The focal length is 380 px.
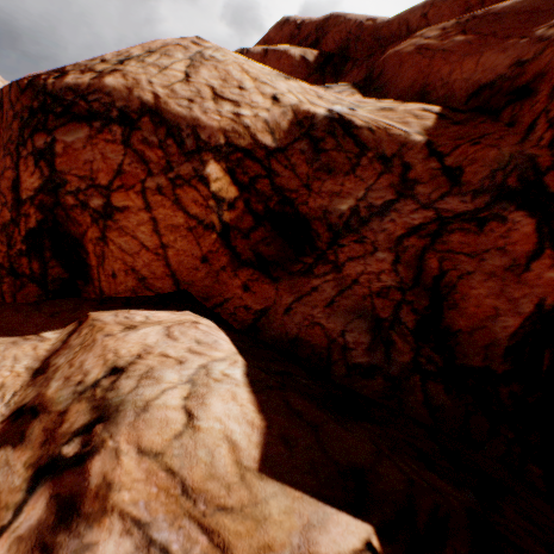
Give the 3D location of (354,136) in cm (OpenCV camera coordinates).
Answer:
(170, -316, 942)

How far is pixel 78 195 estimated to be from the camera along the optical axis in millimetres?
8594

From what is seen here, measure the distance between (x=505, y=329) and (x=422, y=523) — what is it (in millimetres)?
4710

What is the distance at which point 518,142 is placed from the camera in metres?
8.75

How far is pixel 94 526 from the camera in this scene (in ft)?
11.7

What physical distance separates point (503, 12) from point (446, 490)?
14.6 m

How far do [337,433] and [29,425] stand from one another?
432 cm

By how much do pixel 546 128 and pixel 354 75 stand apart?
37.2ft

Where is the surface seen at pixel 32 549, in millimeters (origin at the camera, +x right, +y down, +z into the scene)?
(-2554, 2853, 3449)

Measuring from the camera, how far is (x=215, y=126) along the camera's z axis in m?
8.70

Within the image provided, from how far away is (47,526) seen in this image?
3.62 metres

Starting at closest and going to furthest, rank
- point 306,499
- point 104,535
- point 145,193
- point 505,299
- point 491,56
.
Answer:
point 104,535 → point 306,499 → point 505,299 → point 145,193 → point 491,56

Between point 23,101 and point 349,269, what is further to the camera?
point 23,101

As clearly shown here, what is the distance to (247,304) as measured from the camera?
28.5ft

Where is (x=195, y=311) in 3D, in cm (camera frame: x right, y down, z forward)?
(-187, 81, 849)

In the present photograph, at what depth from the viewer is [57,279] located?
9.02 meters

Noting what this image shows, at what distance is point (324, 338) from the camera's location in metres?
8.02

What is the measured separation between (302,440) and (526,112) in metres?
8.70

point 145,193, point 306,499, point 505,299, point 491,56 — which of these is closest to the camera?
point 306,499

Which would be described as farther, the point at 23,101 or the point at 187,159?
the point at 23,101

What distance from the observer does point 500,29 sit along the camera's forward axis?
12768mm

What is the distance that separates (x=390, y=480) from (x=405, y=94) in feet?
41.4

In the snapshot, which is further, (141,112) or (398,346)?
(141,112)
